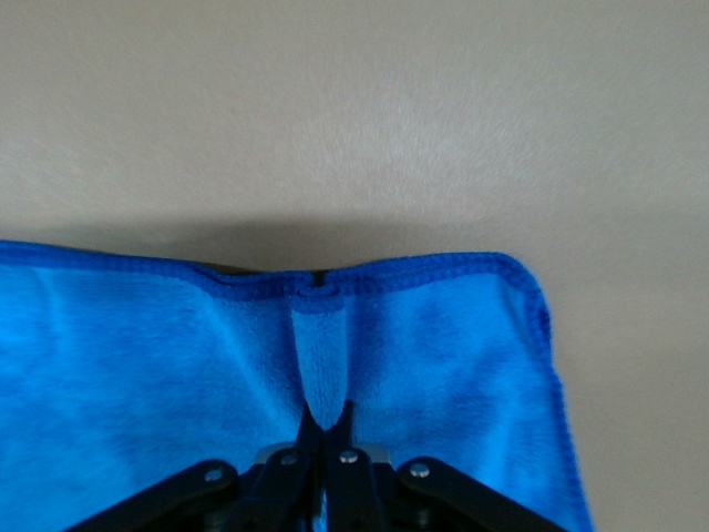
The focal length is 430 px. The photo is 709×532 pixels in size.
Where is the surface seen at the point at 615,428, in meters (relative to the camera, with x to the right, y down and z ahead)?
(0.106, 0.066, 0.174)

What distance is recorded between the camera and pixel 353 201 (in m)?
0.160

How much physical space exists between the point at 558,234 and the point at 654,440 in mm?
96

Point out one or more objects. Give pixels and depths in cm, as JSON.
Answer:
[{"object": "towel", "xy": [332, 366], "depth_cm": 15.0}]

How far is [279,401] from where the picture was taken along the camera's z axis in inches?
6.16

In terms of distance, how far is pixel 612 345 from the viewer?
169 mm

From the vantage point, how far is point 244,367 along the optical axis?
15.8 centimetres

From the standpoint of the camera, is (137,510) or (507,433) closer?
(137,510)

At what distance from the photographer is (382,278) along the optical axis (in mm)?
156

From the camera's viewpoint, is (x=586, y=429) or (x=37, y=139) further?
(x=586, y=429)

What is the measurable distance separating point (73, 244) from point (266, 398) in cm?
9.2

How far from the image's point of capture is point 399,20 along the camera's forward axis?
15.1cm

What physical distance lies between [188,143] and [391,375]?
0.113 meters

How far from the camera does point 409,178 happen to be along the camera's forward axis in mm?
159

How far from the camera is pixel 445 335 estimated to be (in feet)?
0.525

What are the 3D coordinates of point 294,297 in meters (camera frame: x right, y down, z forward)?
(-0.022, 0.011, 0.152)

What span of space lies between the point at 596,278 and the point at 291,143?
0.418ft
